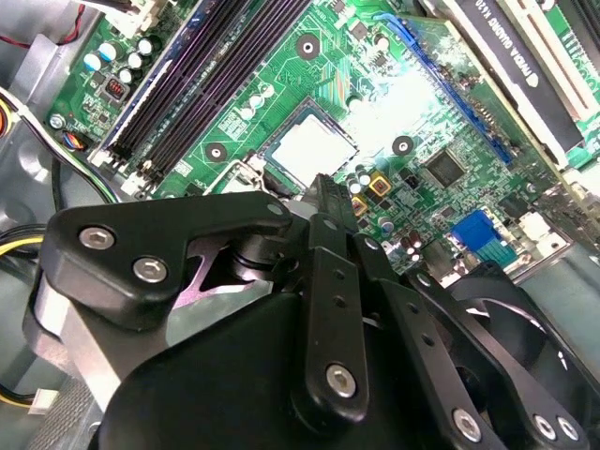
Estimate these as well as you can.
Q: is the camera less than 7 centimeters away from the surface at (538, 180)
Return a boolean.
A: false
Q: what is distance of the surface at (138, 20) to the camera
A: The surface at (138, 20) sits about 15.6 centimeters away.
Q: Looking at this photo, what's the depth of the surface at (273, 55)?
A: Somewhere near 18.5 centimeters.
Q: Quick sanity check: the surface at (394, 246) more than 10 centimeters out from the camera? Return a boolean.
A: true
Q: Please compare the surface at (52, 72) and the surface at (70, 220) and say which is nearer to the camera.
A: The surface at (70, 220), I think.
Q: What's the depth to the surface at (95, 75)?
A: 18.7 centimeters or so.
